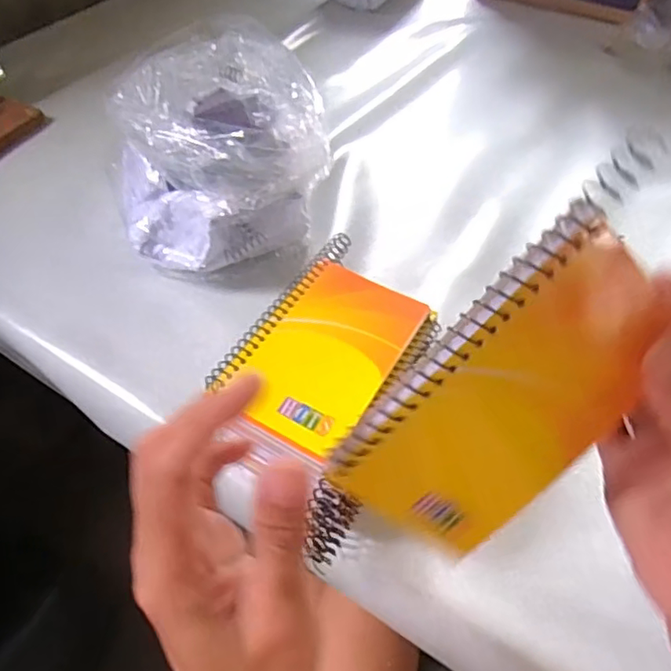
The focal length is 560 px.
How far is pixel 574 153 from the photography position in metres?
0.656

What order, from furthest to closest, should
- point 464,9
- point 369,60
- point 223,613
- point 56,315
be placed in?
point 464,9 → point 369,60 → point 56,315 → point 223,613

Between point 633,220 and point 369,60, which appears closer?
point 633,220

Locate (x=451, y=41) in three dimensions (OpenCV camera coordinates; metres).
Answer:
(0.173, -0.441, 0.843)

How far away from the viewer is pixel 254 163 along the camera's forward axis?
0.399 meters

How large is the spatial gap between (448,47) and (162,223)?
575 mm

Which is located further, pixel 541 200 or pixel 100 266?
pixel 541 200

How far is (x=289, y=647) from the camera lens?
0.178m

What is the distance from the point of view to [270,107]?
494mm

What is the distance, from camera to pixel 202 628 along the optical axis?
17.8 cm

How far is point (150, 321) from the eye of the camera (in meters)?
0.491

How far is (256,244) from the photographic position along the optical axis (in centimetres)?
50.0

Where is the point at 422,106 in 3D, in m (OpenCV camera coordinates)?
(0.113, -0.302, 0.739)

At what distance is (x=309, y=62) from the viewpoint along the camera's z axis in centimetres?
80.8

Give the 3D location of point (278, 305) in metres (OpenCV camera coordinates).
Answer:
(-0.036, -0.019, 0.345)

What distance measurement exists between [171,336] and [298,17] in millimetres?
643

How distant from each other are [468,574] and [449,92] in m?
0.624

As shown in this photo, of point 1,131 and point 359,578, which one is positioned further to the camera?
point 1,131

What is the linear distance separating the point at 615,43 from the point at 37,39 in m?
0.819

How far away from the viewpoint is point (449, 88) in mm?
766

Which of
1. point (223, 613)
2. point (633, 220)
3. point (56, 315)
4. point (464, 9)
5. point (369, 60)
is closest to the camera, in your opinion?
point (223, 613)

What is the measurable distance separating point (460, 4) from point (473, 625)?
0.929 metres

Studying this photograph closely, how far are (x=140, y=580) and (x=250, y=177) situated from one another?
29.5 cm
